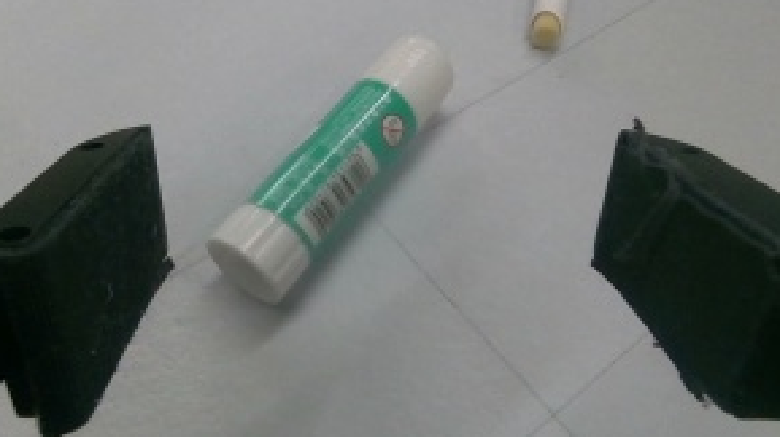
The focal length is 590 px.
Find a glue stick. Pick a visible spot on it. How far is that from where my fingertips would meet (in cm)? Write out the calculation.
Where the fingertips would meet: pixel (368, 193), depth ≈ 10.8 cm
Glue stick: pixel (265, 244), depth ≈ 15.1 cm
Ahead = object depth − fingertip depth = 15.1 − 10.8 = 4.3 cm
Right of the fingertips ≈ -2.5 cm
Down from the fingertips ≈ 1.1 cm
Straight-line distance = √(ahead² + right² + down²) = √(4.3² + (-2.5)² + 1.1²) = 5.1 cm
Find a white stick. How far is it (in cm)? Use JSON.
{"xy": [546, 25], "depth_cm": 21.7}
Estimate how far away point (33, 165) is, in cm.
19.5
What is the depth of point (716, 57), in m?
0.221
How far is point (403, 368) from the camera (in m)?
0.156
